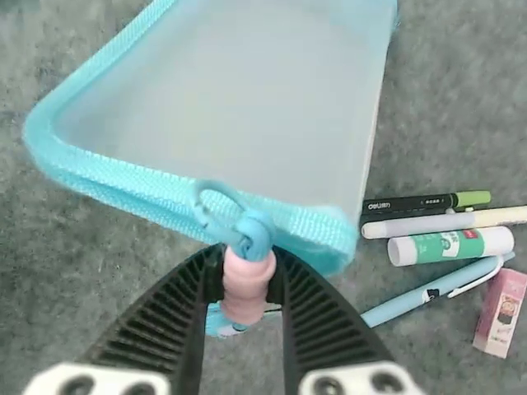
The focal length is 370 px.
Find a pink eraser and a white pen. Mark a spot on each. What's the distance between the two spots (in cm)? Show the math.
Pink eraser: pixel (501, 311), depth ≈ 25.8 cm
White pen: pixel (445, 223), depth ≈ 26.4 cm
Offset across the image ≈ 7.1 cm
Depth offset = 26.4 − 25.8 = 0.6 cm
Straight-line distance = √(offset across the image² + depth offset²) = √(7.1² + 0.6²) = 7.1 cm
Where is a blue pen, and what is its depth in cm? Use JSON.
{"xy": [432, 288], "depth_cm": 26.2}
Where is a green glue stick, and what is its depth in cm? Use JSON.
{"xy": [448, 245], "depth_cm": 25.6}
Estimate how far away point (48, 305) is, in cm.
24.4
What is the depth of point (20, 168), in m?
0.247
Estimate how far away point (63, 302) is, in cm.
24.5
